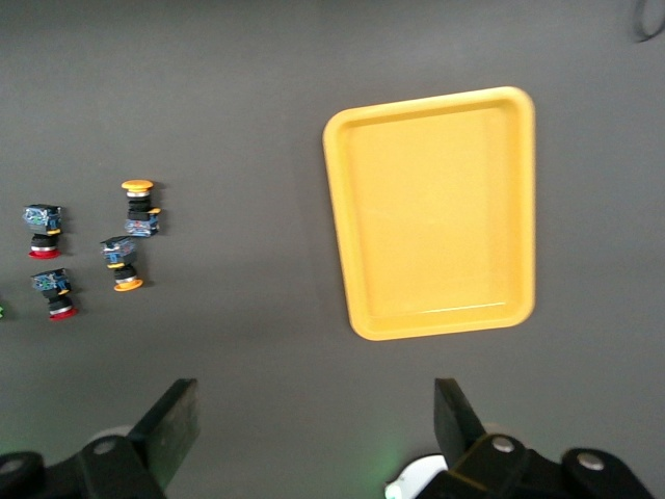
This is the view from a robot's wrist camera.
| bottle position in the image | Can't see any bottle |
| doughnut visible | False |
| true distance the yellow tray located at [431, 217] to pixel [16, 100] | 61.3 cm |
